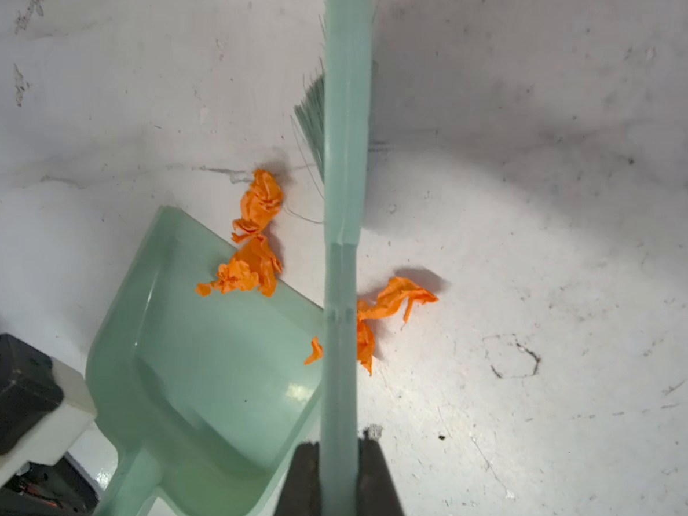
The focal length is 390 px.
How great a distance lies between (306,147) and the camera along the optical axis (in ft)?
0.665

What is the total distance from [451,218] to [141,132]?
19.8 centimetres

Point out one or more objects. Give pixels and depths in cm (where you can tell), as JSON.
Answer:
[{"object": "green brush", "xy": [347, 113]}, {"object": "pale green dustpan", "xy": [199, 372], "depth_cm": 25.4}]

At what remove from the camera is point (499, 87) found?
6.51 inches

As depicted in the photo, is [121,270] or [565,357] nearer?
[565,357]

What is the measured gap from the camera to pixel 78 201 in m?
0.274

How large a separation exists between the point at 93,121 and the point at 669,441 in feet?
1.155

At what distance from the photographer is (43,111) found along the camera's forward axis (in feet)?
0.903

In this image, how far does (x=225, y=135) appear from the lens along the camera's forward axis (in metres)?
0.220

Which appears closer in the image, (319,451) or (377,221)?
(319,451)

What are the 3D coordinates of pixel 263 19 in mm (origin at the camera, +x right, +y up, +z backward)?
(-43, 118, -200)

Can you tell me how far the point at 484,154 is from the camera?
0.563 ft

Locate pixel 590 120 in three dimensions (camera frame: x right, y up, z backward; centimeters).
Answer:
(9.8, 5.2, -15.6)

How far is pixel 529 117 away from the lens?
6.42 inches

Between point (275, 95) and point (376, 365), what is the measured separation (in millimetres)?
144

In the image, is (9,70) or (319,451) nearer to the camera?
(319,451)

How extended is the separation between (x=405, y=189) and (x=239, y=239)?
3.89 inches

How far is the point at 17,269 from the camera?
0.314 metres
